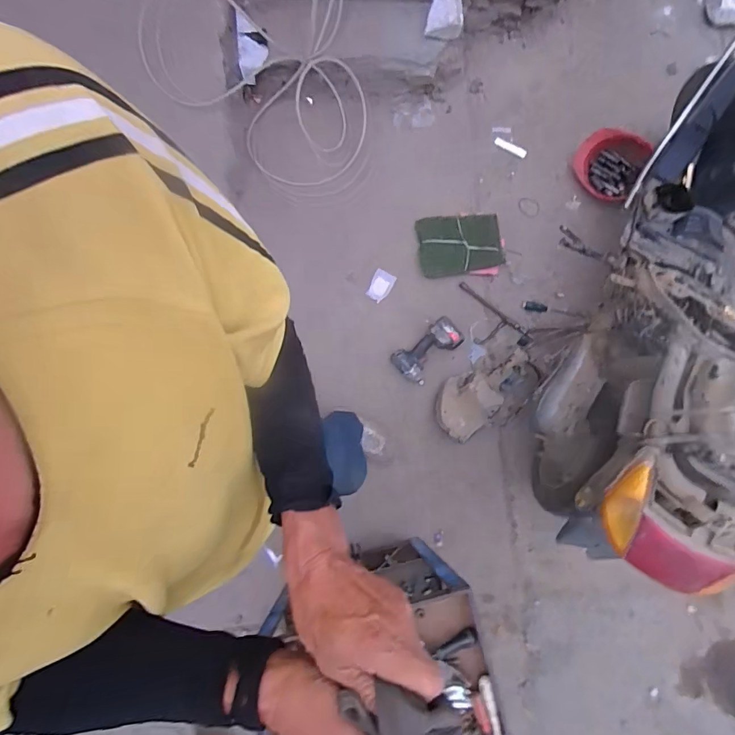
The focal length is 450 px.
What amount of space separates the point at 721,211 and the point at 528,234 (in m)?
0.56

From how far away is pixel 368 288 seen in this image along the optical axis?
5.164 feet

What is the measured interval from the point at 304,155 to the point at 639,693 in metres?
2.07

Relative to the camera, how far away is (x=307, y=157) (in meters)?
1.63

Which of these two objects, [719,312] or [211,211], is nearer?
[211,211]

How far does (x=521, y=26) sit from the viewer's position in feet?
5.79

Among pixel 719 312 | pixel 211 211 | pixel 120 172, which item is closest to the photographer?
pixel 120 172

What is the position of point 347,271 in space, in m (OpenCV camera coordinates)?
(-0.069, -0.339, 1.584)

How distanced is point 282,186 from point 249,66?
395 mm

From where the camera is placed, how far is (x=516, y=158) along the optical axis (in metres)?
1.70

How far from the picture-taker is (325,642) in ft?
1.11

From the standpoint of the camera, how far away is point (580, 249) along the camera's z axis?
1455mm

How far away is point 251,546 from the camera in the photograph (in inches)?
20.58

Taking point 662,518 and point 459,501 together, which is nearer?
point 662,518

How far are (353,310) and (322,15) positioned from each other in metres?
1.01

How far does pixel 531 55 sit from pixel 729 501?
5.607 feet

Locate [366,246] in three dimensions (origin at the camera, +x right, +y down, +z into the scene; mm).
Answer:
(-3, -434, 1608)

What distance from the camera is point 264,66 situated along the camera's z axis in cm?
151.4

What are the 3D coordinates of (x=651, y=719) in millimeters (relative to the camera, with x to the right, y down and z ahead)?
(841, 1041, 1321)

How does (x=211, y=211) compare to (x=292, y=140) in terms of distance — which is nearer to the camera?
(x=211, y=211)

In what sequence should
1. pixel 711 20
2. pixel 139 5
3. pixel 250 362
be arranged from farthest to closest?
pixel 711 20, pixel 139 5, pixel 250 362

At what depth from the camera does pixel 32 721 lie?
0.35 meters

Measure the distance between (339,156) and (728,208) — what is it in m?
1.26
